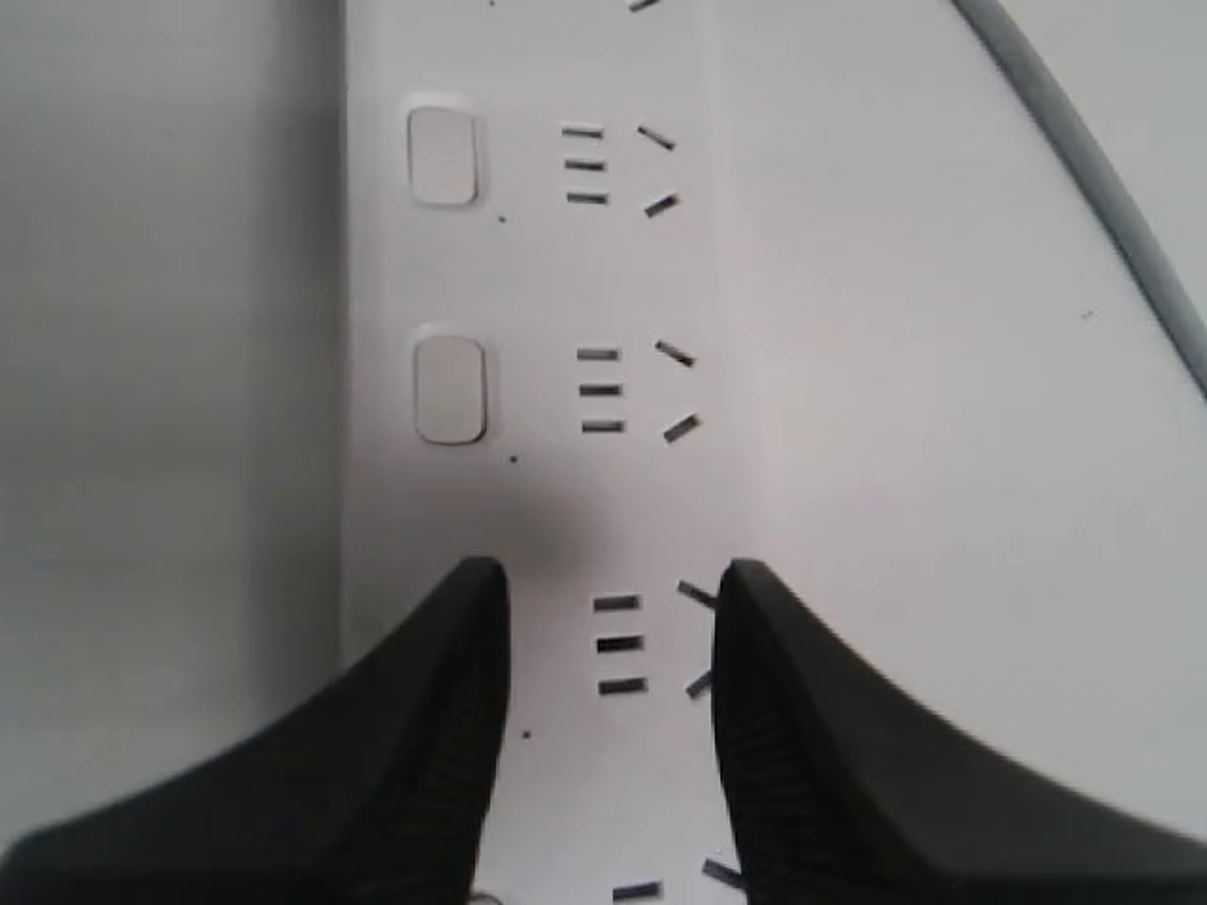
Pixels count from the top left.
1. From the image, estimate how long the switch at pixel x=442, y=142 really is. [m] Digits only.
0.017
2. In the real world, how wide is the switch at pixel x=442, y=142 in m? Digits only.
0.011
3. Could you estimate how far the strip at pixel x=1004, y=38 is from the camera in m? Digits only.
0.242
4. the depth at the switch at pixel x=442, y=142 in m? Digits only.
0.161
